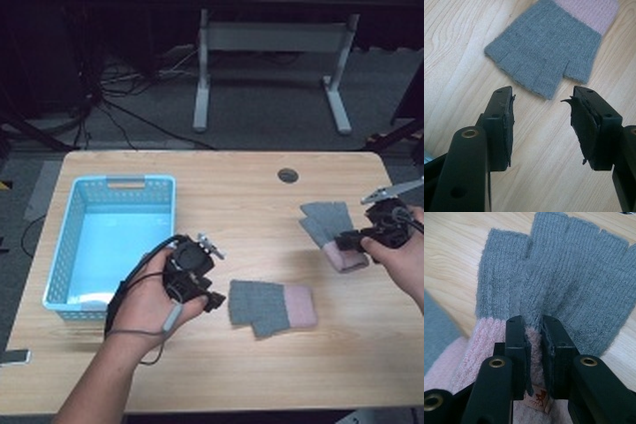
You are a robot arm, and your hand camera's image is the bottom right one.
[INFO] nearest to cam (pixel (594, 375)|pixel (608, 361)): Pixel (594, 375).
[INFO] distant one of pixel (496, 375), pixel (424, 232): Pixel (424, 232).
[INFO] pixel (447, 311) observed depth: 24.4 cm.
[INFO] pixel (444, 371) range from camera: 20.4 cm.
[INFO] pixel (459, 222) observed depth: 29.7 cm.
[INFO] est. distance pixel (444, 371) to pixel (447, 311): 8.0 cm.
